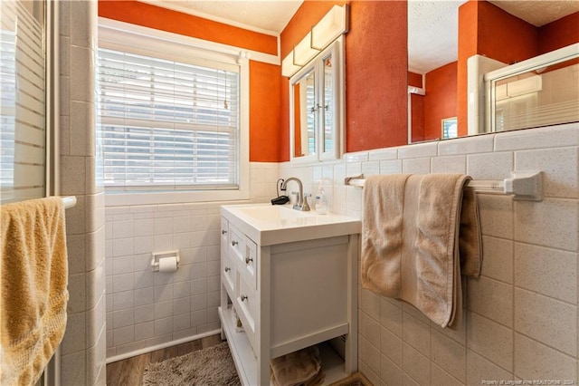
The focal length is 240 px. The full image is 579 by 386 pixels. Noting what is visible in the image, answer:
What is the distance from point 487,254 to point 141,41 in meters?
2.29

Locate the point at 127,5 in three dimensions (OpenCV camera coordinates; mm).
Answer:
(-1123, -1292, 1661)

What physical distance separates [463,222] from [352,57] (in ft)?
3.36

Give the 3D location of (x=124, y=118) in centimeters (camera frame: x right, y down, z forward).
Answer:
(-115, -52, 168)

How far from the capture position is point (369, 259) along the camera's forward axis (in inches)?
38.2

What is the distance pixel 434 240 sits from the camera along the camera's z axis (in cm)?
75

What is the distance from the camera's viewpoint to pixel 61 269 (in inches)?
23.1

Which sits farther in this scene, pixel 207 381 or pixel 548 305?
pixel 207 381

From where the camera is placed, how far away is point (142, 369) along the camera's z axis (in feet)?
5.01

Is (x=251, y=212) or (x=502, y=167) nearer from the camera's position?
(x=502, y=167)

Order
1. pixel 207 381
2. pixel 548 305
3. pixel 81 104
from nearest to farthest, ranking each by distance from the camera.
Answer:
pixel 548 305 → pixel 81 104 → pixel 207 381

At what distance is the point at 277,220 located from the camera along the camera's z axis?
4.40ft

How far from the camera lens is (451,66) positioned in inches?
34.2

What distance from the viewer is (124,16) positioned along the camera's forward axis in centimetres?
165

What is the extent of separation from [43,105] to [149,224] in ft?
3.86

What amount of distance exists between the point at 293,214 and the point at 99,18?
1.81 metres

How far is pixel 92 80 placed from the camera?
2.47ft

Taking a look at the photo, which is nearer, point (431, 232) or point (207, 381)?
point (431, 232)

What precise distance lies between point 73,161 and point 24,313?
45 centimetres

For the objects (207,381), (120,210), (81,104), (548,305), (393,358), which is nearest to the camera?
(548,305)

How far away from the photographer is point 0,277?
1.40 feet

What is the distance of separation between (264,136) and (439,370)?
72.3 inches

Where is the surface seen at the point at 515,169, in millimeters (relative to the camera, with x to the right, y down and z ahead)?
(622, -64, 662)
